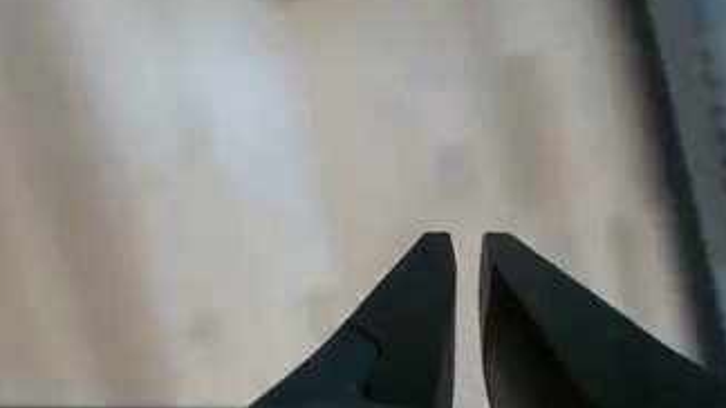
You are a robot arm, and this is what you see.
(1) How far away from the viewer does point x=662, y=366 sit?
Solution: Point x=662, y=366 has a depth from the camera of 67 mm.
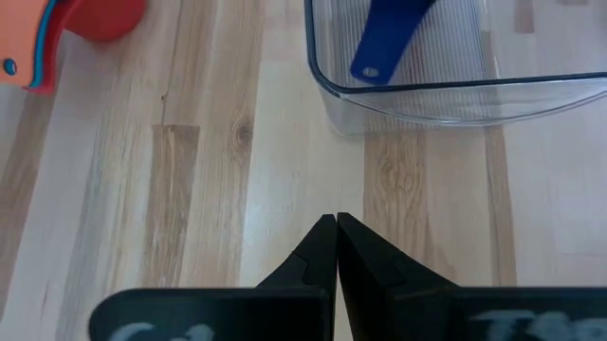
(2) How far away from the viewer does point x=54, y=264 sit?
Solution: Point x=54, y=264 has a depth from the camera of 232 mm.
